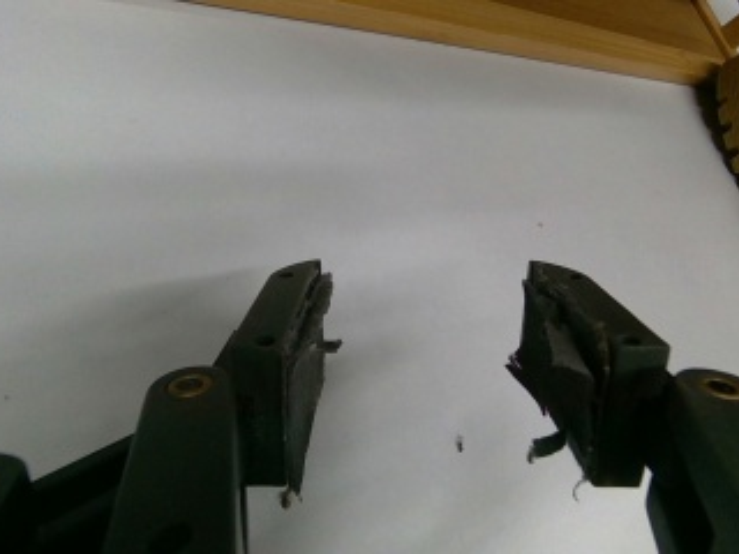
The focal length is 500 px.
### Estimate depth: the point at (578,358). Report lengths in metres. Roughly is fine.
0.08

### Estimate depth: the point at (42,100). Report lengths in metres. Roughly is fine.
0.13

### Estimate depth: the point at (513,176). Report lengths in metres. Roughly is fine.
0.21

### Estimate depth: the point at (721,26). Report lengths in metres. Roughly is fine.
0.43

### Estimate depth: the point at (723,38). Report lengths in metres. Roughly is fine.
0.39

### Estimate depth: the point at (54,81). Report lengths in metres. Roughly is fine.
0.14

